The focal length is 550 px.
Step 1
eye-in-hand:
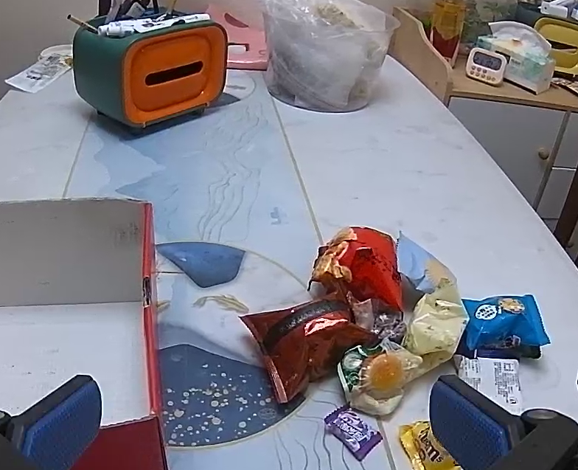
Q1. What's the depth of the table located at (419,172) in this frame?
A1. 29.2 inches

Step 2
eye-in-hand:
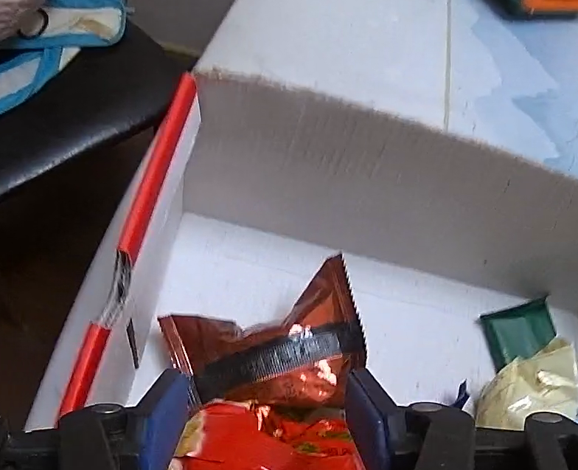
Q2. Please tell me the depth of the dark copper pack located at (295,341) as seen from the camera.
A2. 9.1 inches

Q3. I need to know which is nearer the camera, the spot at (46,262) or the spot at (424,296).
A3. The spot at (424,296)

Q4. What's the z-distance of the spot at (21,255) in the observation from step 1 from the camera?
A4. 17.0 inches

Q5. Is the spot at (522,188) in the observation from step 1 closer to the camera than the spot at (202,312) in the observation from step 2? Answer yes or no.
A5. No

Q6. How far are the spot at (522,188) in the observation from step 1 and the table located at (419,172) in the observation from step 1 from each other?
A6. 19.6 inches

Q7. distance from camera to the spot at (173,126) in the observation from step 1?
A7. 30.8 inches

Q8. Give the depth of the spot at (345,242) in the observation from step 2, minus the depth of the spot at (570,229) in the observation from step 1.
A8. -31.3 inches

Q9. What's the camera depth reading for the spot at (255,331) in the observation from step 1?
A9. 17.3 inches

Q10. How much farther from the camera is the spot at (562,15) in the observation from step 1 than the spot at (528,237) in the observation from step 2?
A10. 31.9 inches

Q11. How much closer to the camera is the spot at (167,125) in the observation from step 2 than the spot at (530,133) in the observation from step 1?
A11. 32.6 inches

